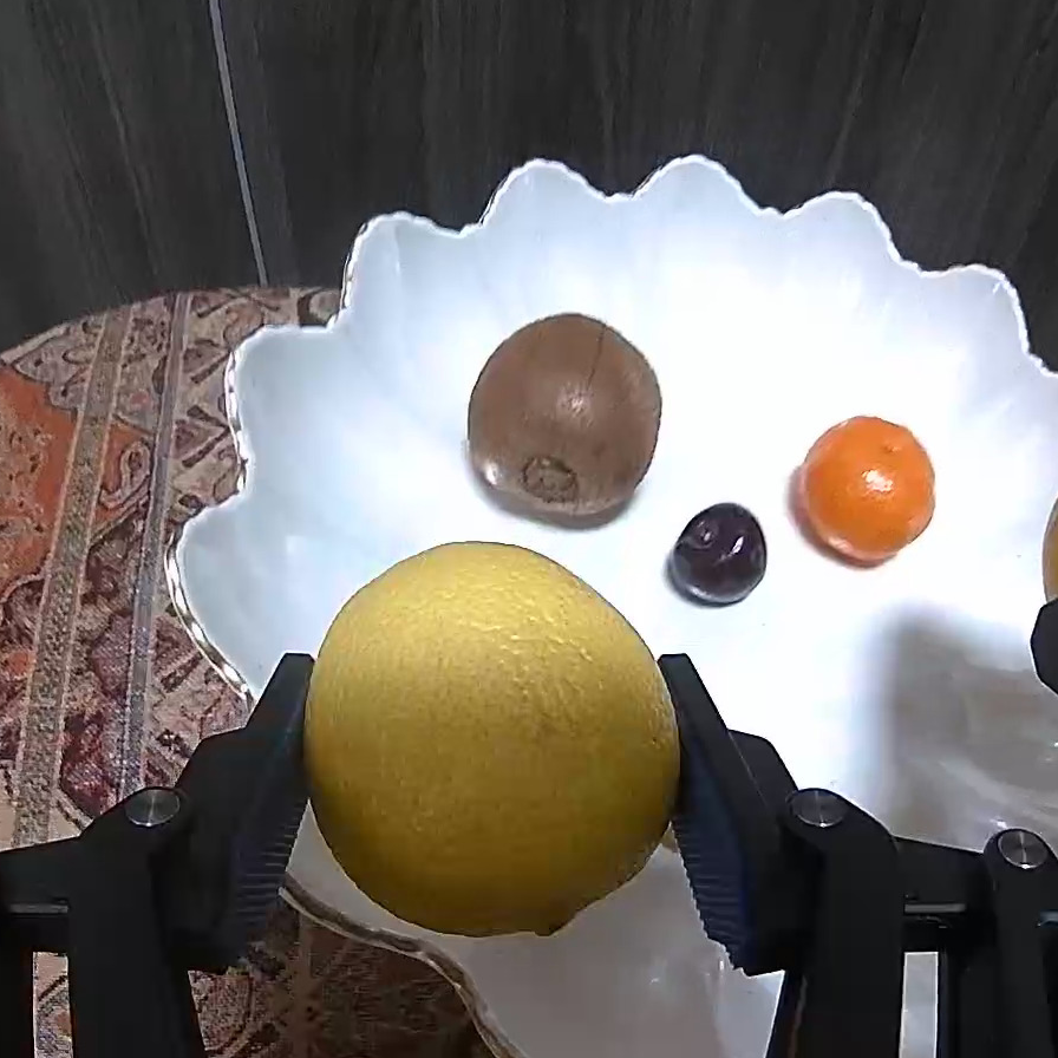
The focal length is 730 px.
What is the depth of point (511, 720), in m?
0.083
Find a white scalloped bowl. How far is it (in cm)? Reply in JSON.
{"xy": [895, 691], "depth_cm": 18.7}
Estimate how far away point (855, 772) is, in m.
0.172
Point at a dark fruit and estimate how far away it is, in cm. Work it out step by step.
Location: (718, 563)
Edges: (718, 504), (718, 603)
Span in the image = 603 - 504 = 99 px
Actual span: about 2.8 cm
Distance = focal length * actual span / span in the image = 730 * 2.8 / 99 = 20.6 cm
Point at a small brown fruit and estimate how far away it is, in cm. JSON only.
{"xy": [567, 403], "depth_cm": 19.1}
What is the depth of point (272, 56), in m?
0.319
